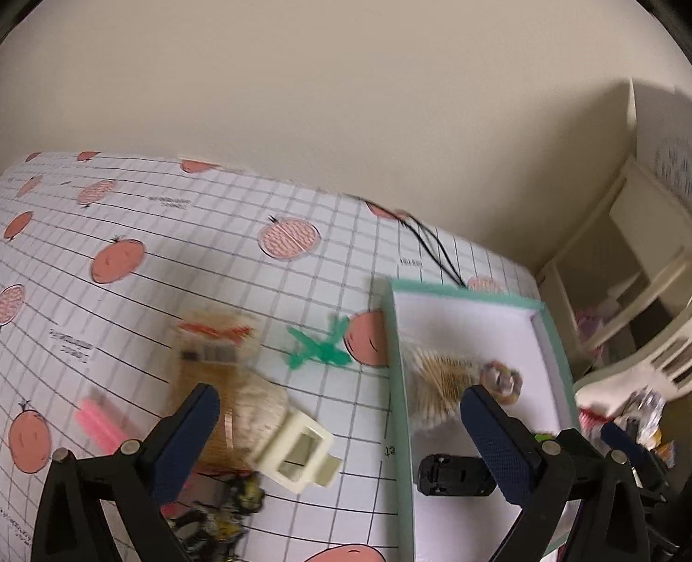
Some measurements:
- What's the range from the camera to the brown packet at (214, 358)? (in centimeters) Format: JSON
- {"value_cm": 14.8}
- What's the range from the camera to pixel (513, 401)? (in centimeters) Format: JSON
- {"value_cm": 21.2}
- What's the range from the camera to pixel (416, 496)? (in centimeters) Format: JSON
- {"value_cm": 17.1}
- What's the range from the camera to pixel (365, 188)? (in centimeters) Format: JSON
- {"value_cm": 45.2}
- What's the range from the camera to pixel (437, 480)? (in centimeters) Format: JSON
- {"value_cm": 16.0}
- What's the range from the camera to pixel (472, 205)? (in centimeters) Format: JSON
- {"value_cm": 43.5}
